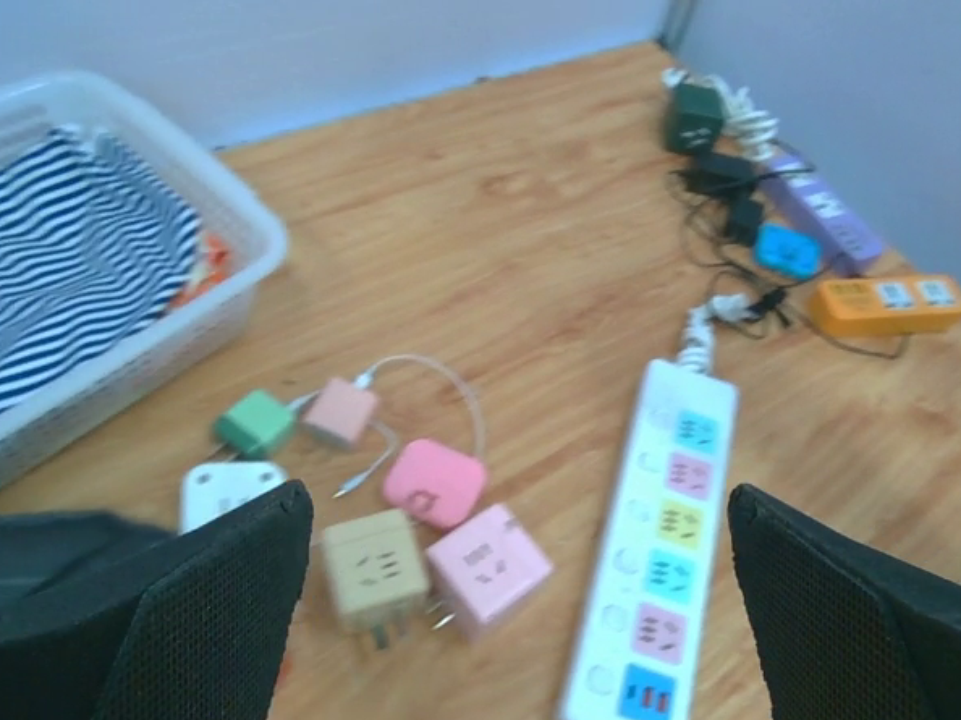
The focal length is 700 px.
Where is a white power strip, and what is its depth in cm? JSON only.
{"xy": [633, 675], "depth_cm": 44.7}
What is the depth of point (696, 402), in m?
0.576
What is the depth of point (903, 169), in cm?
79.1
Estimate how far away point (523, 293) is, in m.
0.646
